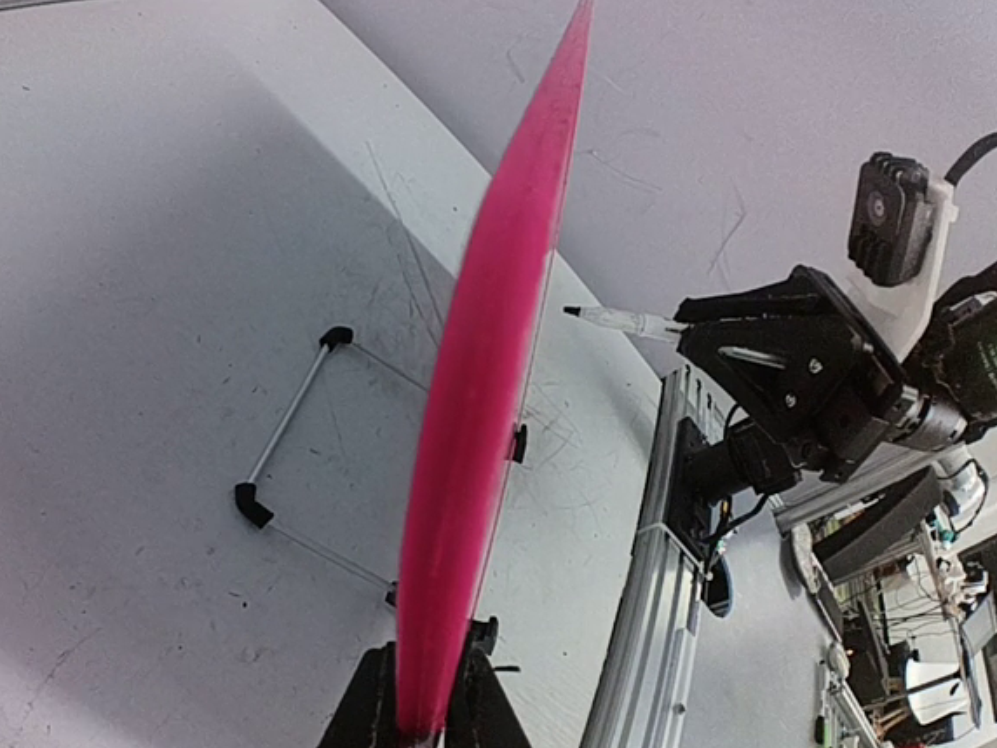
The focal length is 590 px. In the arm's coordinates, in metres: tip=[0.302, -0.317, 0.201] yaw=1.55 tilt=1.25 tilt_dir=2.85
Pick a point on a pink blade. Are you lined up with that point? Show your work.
Pink blade: pixel (501, 285)
Spot straight below the gripper: (149, 713)
Offset right in the image ≈ -0.046 m, after correcting for the viewing angle (in raw pixels, the point is right of the landing spot)
Offset up in the image ≈ 0.008 m
Image right, in the arm's axes = (cos(yaw), sin(yaw)) = (cos(1.55), sin(1.55)) = (0.021, 1.000)
Image up, in the arm's axes = (-sin(yaw), cos(yaw)) = (-1.000, 0.021)
Move = offset right × image right + offset up × image up = -0.046 × (0.021, 1.000) + 0.008 × (-1.000, 0.021) = (-0.009, -0.046) m
New position = tip + move = (0.302, -0.317) + (-0.009, -0.046) = (0.293, -0.363) m
Length of the move = √((-0.009)² + (-0.046)²) = 0.047 m
Lined up (within 0.02 m)? 0.047 ≥ 0.02, so no
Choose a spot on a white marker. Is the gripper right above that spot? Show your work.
White marker: pixel (644, 325)
Spot straight below the gripper: (149, 713)
Offset right in the image ≈ 0.114 m
Offset up in the image ≈ 0.151 m
Image right, in the arm's axes = (cos(yaw), sin(yaw)) = (cos(1.55), sin(1.55)) = (0.021, 1.000)
Image up, in the arm's axes = (-sin(yaw), cos(yaw)) = (-1.000, 0.021)
Move = offset right × image right + offset up × image up = 0.114 × (0.021, 1.000) + 0.151 × (-1.000, 0.021) = (-0.149, 0.117) m
New position = tip + move = (0.302, -0.317) + (-0.149, 0.117) = (0.153, -0.200) m
Length of the move = √((-0.149)² + 0.117²) = 0.189 m
Lined up (within 0.02 m)? 0.189 ≥ 0.02, so no
